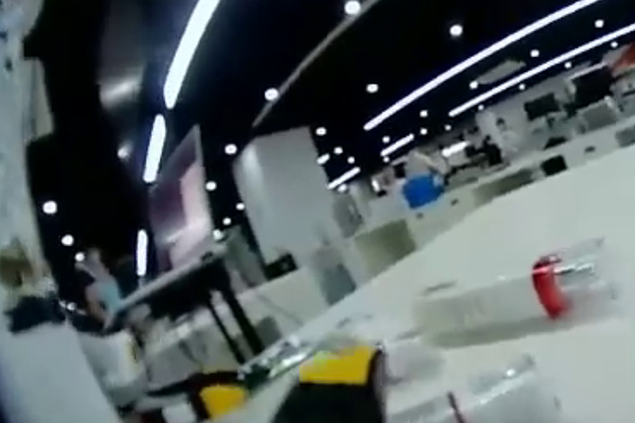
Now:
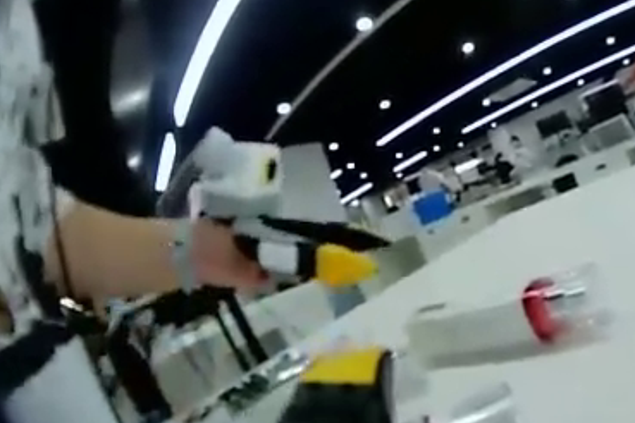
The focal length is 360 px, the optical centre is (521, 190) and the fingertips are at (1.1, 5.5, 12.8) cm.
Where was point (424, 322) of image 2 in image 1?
[432, 301]
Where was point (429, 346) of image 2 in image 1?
[439, 325]
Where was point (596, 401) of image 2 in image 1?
[610, 372]
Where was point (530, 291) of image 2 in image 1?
[540, 267]
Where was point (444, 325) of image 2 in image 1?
[454, 304]
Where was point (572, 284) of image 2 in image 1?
[580, 260]
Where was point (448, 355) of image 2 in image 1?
[459, 333]
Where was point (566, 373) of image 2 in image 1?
[578, 348]
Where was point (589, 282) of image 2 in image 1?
[597, 258]
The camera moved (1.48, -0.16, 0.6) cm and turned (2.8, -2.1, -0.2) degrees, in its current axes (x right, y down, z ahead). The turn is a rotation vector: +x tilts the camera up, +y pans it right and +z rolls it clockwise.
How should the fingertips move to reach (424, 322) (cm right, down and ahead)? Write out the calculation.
Match in image 1: (432, 301)
Lens distortion: too large to triangulate
Depth ≈ 25.8 cm
Right of the camera ≈ -7.5 cm
Down from the camera ≈ 10.2 cm
Offset = (right, down, depth) - fingertips = (-7.5, 10.2, 25.8) - (1.1, 5.5, 12.8) = (-8.6, 4.7, 13.0) cm
Would closing now pinch that exact spot? no
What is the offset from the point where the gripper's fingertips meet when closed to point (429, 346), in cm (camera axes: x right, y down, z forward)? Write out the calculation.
Match in image 1: (439, 325)
Lens distortion: too large to triangulate
Depth ≈ 25.4 cm
Right of the camera ≈ -7.1 cm
Down from the camera ≈ 12.1 cm
Offset = (right, down, depth) - fingertips = (-7.1, 12.1, 25.4) - (1.1, 5.5, 12.8) = (-8.2, 6.6, 12.6) cm
Would closing now pinch that exact spot? no
